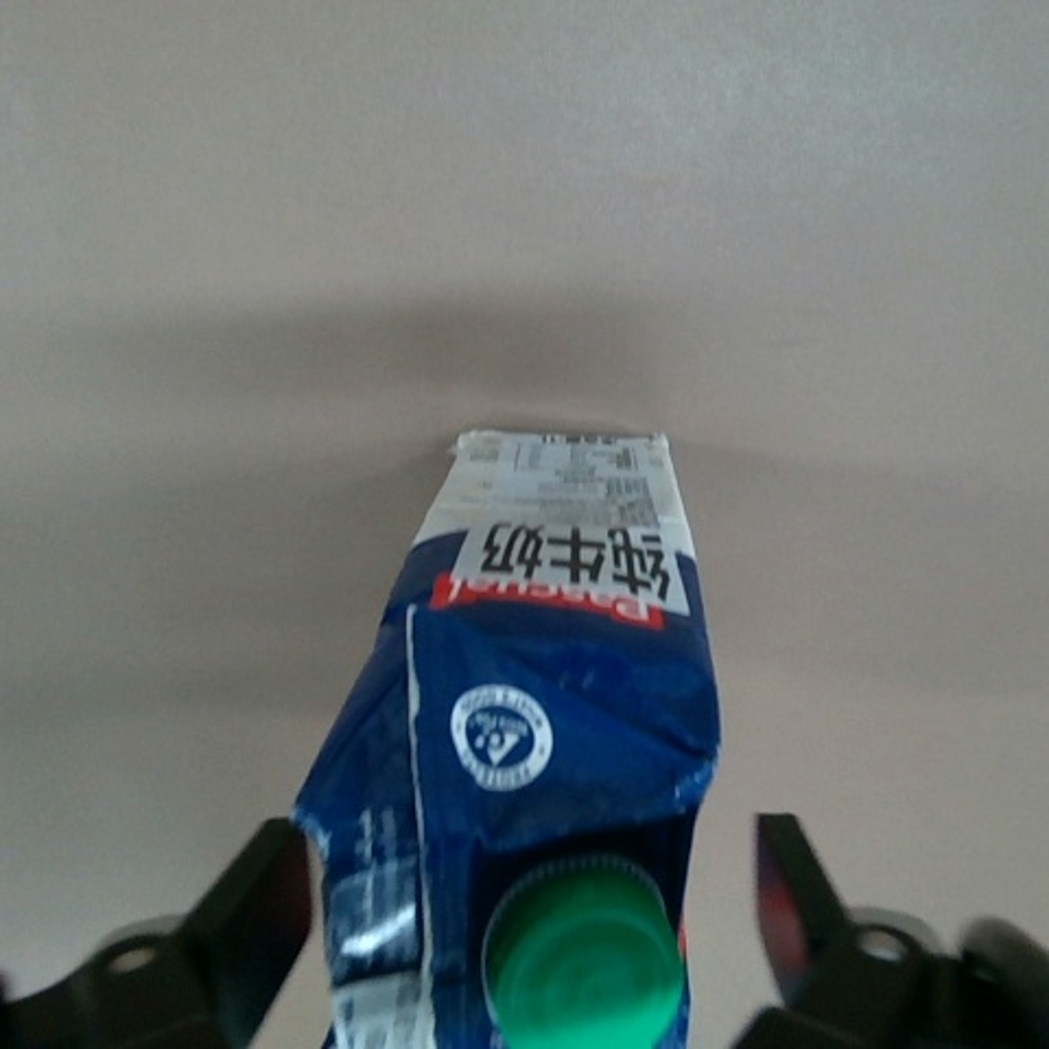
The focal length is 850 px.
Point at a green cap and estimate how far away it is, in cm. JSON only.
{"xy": [582, 951], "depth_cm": 12.8}
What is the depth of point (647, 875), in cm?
14.0
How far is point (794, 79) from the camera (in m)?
0.268
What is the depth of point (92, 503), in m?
0.317
